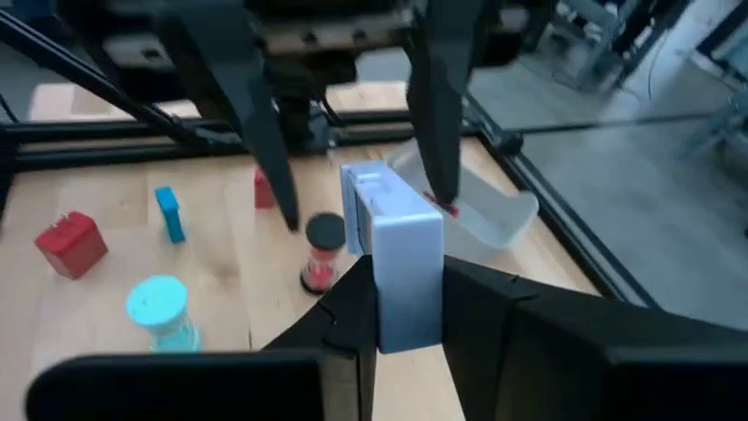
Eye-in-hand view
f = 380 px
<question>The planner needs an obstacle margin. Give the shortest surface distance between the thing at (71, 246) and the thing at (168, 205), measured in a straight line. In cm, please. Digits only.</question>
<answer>6.1</answer>
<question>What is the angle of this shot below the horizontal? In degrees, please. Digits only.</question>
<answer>47</answer>
